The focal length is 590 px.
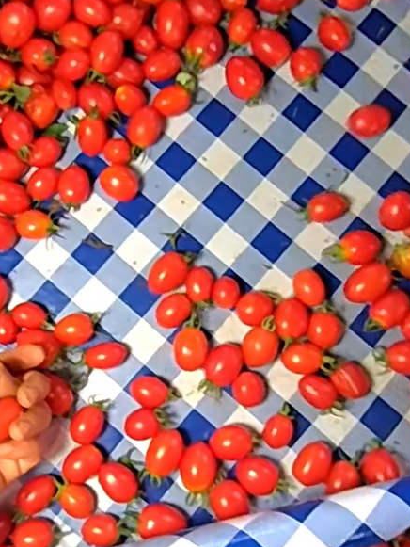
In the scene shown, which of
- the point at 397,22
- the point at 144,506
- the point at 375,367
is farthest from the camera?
the point at 397,22

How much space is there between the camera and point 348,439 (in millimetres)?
447

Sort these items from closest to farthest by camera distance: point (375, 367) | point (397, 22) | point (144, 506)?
point (144, 506)
point (375, 367)
point (397, 22)

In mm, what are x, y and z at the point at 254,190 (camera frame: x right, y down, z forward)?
(38, -65, 470)

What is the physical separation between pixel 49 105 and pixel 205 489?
0.307 m

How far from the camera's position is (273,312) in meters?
0.438

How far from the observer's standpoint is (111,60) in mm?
441

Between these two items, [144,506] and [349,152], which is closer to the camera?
[144,506]

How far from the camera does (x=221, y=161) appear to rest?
1.543 feet

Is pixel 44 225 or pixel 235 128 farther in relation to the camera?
pixel 235 128

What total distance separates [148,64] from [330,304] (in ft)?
0.773

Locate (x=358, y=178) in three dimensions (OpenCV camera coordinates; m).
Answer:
(0.121, -0.075, 0.482)

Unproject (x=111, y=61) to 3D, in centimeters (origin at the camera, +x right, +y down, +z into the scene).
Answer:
(-7.1, -16.0, 44.2)

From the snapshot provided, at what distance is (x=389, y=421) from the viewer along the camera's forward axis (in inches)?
17.91

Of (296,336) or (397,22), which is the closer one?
(296,336)

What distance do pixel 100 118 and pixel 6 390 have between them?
0.702ft

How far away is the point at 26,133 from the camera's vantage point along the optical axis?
43.4 centimetres

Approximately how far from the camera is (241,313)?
0.438 metres

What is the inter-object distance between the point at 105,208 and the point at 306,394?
0.679 ft

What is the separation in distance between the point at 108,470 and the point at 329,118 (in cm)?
32.3

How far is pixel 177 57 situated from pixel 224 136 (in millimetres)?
73

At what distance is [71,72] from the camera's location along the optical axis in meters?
0.431

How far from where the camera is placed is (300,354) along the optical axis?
1.440 feet
